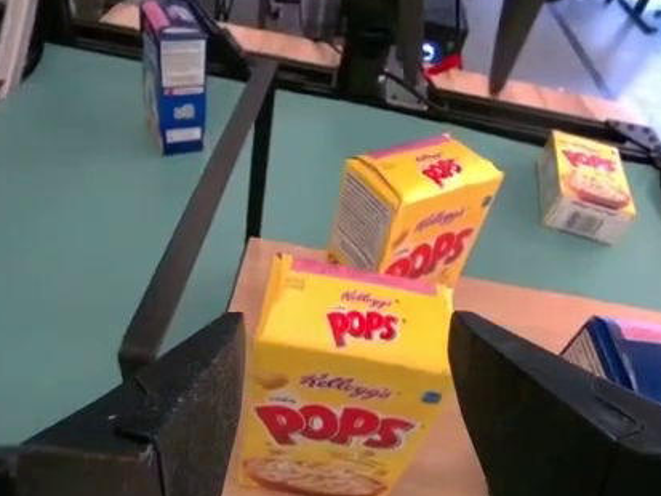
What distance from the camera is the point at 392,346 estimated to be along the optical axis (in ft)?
0.583

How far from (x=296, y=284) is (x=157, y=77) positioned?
0.337 meters

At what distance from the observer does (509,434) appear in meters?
0.082

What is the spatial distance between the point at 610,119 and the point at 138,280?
0.622m

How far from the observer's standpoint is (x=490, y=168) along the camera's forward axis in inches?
10.59

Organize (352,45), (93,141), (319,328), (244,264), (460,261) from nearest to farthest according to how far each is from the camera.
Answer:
(319,328)
(460,261)
(244,264)
(93,141)
(352,45)

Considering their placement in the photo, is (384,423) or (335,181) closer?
(384,423)

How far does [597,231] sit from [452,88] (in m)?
0.272

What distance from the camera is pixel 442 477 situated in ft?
0.913

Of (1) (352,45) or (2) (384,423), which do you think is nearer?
(2) (384,423)

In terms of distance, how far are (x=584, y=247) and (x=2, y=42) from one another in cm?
62.6

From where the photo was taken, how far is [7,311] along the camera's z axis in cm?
34.5

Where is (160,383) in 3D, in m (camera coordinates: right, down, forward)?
(-0.024, 0.019, 0.072)

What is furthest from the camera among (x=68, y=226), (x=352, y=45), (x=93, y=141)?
(x=352, y=45)

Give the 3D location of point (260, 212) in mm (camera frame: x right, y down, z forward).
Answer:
(-50, -25, 364)

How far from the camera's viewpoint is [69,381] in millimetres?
319

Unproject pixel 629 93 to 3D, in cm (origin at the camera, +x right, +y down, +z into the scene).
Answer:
(164.3, -84.9, 291.2)

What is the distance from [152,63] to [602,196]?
0.430 meters

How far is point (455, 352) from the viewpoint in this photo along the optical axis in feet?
0.342

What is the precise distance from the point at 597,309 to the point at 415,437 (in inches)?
9.75

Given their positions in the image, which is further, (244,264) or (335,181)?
(335,181)

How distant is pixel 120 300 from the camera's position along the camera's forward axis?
36.9cm

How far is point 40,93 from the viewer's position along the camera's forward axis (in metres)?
0.534
